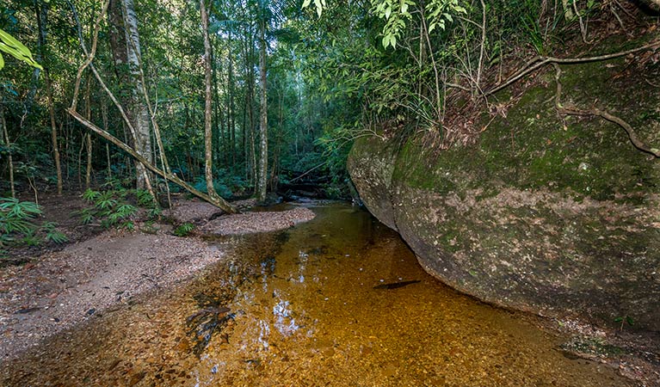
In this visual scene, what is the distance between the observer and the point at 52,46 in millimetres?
8102

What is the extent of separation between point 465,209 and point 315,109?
25.9m

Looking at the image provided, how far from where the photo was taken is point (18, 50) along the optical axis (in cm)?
113

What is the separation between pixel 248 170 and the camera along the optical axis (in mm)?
17859

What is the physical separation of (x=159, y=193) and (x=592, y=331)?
1167 cm

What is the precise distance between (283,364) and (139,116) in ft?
29.0

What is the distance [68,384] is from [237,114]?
2065 centimetres

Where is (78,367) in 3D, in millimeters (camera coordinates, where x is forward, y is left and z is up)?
(2838, 2791, -1936)

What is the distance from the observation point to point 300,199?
15102 mm

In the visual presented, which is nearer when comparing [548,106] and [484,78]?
[548,106]

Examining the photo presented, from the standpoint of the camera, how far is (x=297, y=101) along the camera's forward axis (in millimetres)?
24641

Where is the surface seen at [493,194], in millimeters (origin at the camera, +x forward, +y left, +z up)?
(3992, -2555, -20)

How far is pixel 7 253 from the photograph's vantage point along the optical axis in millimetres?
4570

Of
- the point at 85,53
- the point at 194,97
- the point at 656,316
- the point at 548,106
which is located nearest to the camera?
the point at 656,316

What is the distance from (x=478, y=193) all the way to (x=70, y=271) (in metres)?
7.20

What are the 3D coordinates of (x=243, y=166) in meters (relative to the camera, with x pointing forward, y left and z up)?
(19.81, 6.67, 2.10)

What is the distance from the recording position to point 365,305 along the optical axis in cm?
419

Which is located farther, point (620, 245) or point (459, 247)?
point (459, 247)

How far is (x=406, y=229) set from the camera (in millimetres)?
5492

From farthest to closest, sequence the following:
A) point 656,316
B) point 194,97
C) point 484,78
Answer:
1. point 194,97
2. point 484,78
3. point 656,316

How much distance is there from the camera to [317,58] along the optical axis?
6.03 m

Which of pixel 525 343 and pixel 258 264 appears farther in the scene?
pixel 258 264

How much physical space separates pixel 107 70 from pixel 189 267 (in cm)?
817
